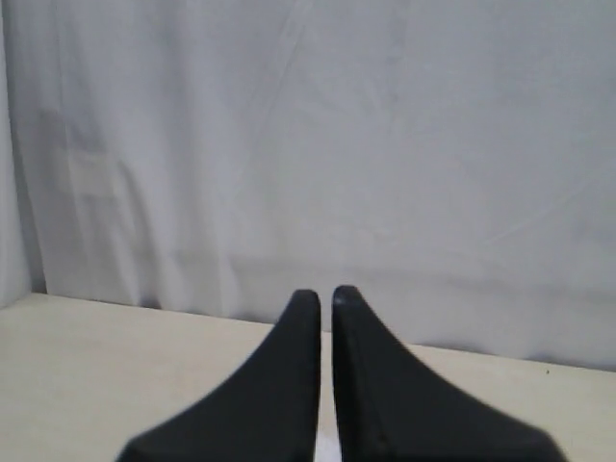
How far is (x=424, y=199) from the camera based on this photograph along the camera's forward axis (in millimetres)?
690

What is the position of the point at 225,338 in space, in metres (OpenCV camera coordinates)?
(-0.135, 0.210, 0.790)

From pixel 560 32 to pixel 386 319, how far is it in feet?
1.551

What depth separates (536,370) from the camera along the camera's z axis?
0.710m

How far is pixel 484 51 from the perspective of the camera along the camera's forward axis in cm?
60.3

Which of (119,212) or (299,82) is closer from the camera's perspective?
(299,82)

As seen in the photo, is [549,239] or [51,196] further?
[51,196]

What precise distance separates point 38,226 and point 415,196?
67.8 cm

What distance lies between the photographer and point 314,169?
0.716 metres

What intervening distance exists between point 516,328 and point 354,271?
25.7cm

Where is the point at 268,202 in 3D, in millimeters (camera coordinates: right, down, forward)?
(-62, -15, 754)

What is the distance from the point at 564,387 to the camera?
67.3cm

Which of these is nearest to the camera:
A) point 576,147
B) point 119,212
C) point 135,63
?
point 576,147

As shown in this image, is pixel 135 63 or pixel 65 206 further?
pixel 65 206

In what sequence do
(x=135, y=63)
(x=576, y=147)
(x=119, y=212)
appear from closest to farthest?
1. (x=576, y=147)
2. (x=135, y=63)
3. (x=119, y=212)

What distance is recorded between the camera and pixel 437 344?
76.7 centimetres

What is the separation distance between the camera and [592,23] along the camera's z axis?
1.853ft

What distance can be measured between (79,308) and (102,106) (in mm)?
381

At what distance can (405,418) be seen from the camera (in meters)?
0.061

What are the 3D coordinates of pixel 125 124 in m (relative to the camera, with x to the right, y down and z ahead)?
(-0.290, -0.139, 0.763)

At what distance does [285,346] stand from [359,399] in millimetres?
20

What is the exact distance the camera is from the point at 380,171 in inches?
27.24

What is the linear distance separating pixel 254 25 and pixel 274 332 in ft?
2.086
